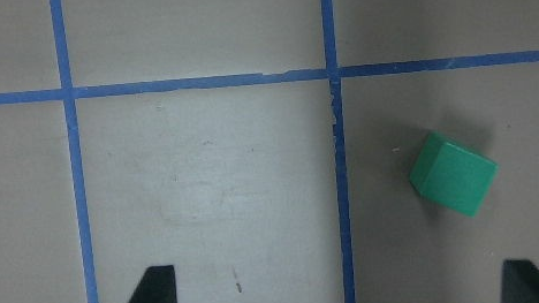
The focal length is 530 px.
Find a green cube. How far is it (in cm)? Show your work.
Position in the image: (449, 173)
Endpoints: (418, 159), (486, 191)
Span in pixels = √((486 - 418)² + (191 - 159)²) = 75 px
Real span ≈ 6.1 cm
Distance = focal length × real span / span in pixels = 530 × 6.1 / 75 = 43.1 cm
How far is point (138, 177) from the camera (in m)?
0.492
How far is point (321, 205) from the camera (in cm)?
49.3
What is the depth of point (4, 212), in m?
0.496
